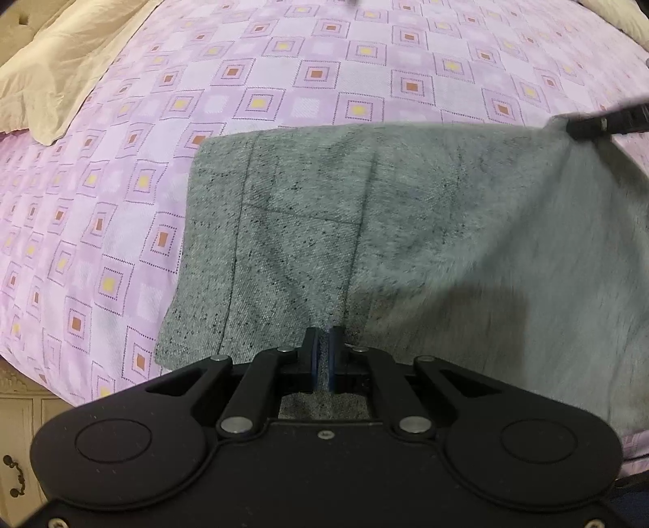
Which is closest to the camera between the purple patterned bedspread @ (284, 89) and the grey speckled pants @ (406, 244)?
The grey speckled pants

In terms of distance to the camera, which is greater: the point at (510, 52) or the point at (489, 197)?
The point at (510, 52)

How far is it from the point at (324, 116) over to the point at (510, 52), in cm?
23.3 centimeters

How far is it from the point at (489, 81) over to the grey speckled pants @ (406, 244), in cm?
19.1 centimeters

